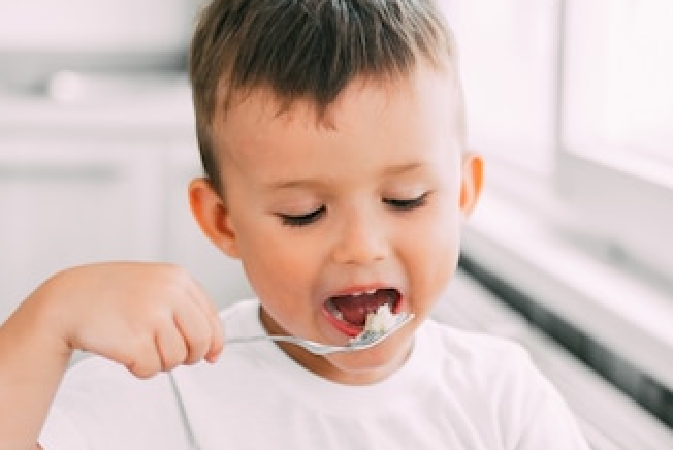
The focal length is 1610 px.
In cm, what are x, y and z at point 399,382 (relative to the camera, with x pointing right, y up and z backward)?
(5, -12, -121)

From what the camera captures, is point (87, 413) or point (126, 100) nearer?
point (87, 413)

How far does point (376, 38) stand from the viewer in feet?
3.63

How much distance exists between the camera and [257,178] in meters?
1.10

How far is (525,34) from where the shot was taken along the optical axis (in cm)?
274

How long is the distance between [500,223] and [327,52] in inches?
49.7

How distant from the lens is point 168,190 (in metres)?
3.26

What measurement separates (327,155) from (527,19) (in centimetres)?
171

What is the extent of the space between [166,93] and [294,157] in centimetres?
235

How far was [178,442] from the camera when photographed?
1198mm

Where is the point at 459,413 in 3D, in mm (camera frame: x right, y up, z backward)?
(93, -143, -1208)

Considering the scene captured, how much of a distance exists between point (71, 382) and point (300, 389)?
169 mm

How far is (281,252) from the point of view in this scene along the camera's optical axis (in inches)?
42.9

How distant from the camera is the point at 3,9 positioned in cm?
389

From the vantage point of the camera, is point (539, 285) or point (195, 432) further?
point (539, 285)

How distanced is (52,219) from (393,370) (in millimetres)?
2122

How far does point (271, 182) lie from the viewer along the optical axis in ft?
3.57

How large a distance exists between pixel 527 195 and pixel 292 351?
1.27 m

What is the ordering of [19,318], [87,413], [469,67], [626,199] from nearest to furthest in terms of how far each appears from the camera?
[19,318], [87,413], [626,199], [469,67]

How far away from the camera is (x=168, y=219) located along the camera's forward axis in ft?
10.7

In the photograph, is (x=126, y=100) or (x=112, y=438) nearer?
(x=112, y=438)

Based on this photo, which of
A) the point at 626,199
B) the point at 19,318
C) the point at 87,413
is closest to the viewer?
the point at 19,318

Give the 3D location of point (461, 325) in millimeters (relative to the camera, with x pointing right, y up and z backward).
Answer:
(157, -126, -2016)
